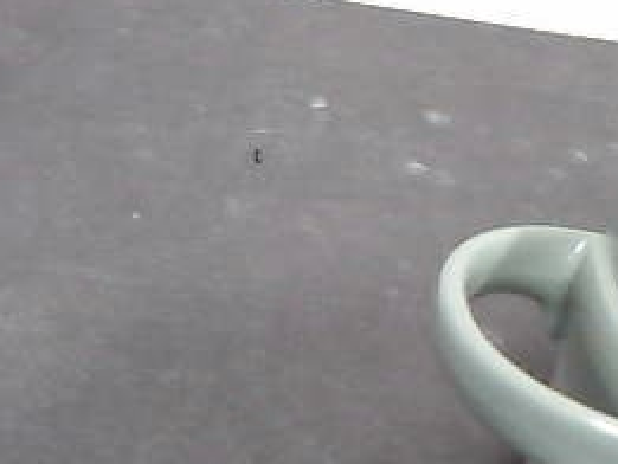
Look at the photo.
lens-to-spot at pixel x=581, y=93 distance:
0.66 metres
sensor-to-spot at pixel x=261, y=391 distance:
0.36 metres
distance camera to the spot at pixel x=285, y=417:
0.35 metres
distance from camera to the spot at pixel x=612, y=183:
0.55 metres
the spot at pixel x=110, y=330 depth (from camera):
0.38 metres
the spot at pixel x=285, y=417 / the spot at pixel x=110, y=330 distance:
0.07 metres
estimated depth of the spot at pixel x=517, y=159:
0.56 metres
